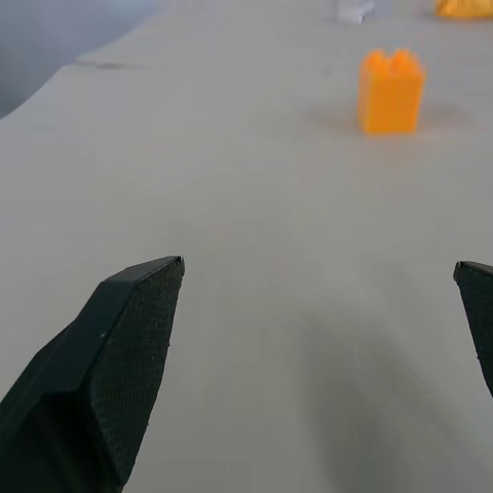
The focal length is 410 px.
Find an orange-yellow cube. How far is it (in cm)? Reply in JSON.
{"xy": [392, 92], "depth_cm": 23.8}
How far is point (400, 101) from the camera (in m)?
0.242
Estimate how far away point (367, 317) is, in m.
0.141
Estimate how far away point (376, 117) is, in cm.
25.0
